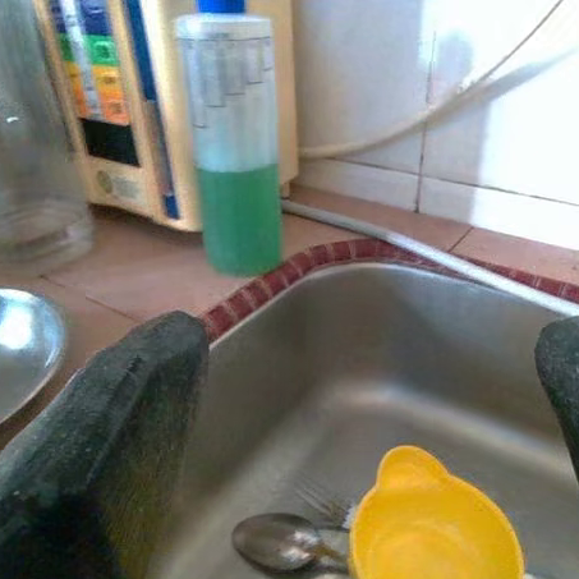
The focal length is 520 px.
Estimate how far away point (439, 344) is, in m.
0.434
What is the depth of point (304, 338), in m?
0.435
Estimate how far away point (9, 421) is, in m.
0.238
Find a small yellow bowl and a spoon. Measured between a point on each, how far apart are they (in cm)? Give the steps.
Small yellow bowl: pixel (435, 546), depth ~ 36.4 cm
Spoon: pixel (281, 542), depth ~ 37.6 cm
Gap across the image ~ 11.0 cm
Depth gap = 37.6 - 36.4 = 1.2 cm
Total distance = sqrt(gap across the image**2 + depth gap**2) = sqrt(11.0**2 + 1.2**2) = 11.1 cm
